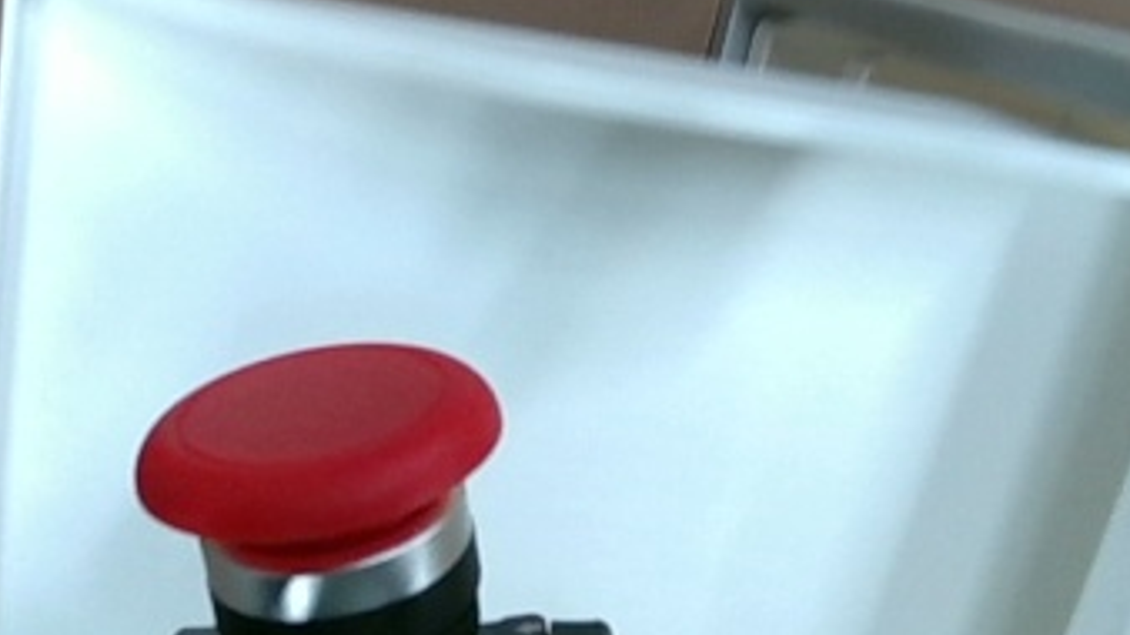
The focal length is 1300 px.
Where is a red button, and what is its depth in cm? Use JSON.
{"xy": [309, 462], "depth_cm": 14.0}
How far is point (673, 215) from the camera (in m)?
0.233
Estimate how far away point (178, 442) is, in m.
0.148
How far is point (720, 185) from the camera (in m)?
0.231
